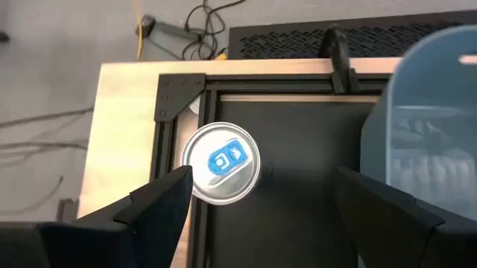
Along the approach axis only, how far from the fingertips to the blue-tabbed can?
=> 4.5 centimeters
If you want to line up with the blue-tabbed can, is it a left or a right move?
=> left
